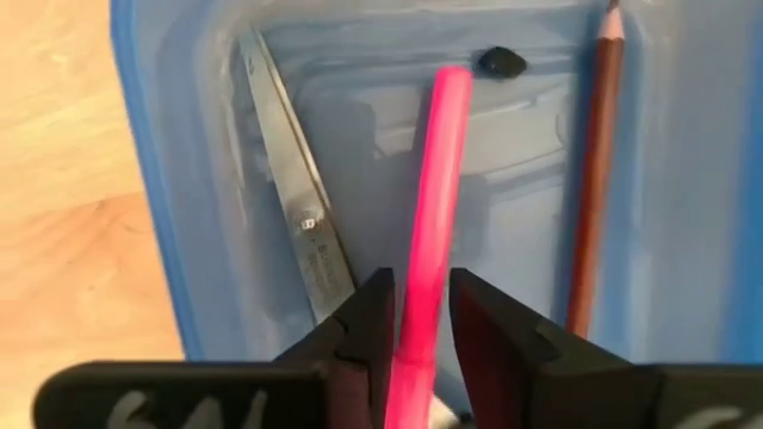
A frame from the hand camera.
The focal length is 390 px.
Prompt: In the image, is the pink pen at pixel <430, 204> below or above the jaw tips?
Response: In the image, the pink pen at pixel <430, 204> is above the jaw tips.

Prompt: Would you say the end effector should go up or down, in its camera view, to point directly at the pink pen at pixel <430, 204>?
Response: I'd say up.

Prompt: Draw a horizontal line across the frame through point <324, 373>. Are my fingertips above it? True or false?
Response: True.

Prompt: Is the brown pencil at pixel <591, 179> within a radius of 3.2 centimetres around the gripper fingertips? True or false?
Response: false

